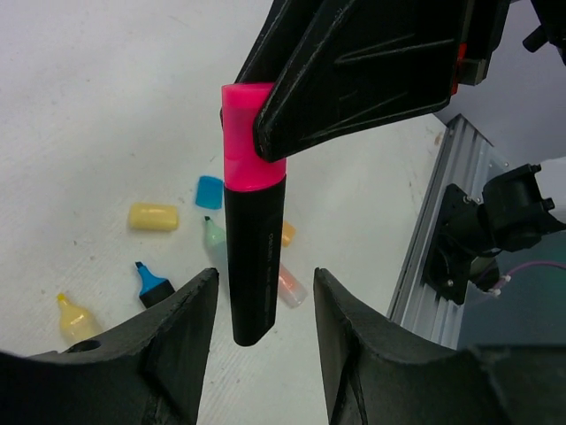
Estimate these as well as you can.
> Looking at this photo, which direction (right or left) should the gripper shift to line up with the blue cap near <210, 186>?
left
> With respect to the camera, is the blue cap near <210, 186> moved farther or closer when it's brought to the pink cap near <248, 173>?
closer
